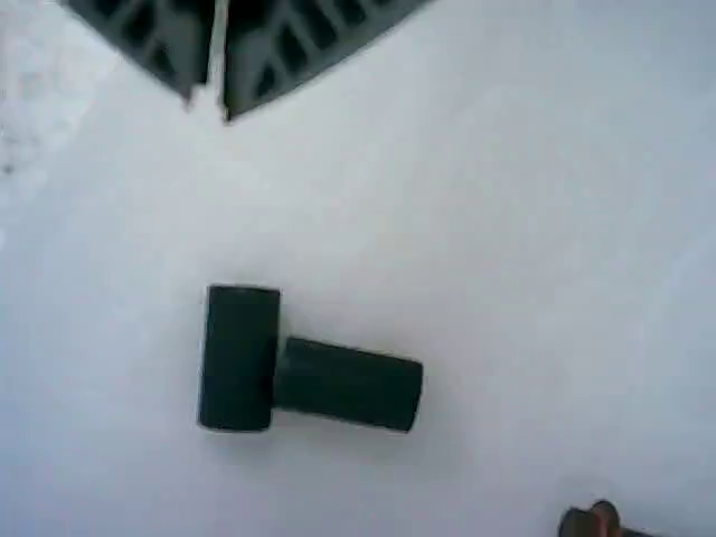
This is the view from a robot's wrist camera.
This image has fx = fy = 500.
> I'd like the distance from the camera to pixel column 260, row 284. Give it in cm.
It's about 29.0 centimetres away.
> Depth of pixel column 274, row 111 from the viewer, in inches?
11.8 inches.
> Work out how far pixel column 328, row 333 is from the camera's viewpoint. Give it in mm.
Pixel column 328, row 333 sits about 290 millimetres away.
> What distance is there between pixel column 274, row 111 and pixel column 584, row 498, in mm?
Approximately 288 millimetres.
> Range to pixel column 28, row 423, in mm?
The camera is 276 millimetres from pixel column 28, row 423.
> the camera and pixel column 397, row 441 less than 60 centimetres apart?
yes
